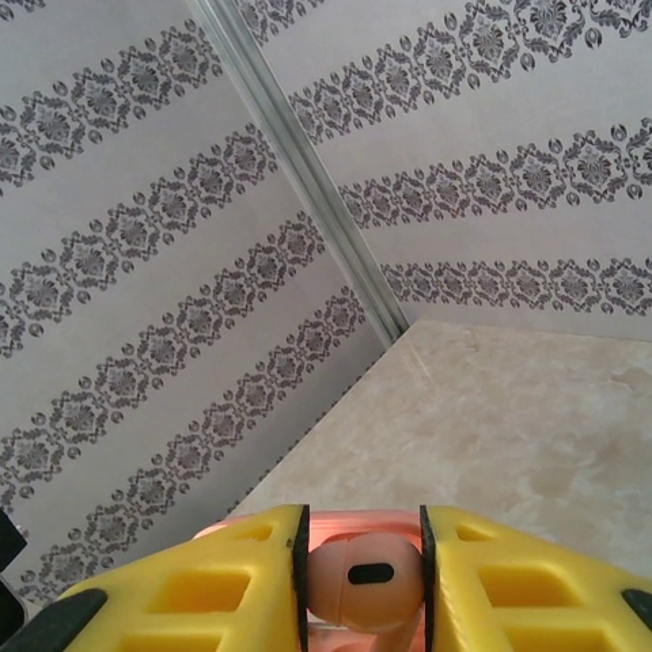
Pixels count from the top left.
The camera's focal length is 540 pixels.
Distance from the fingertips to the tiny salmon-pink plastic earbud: 10 mm.
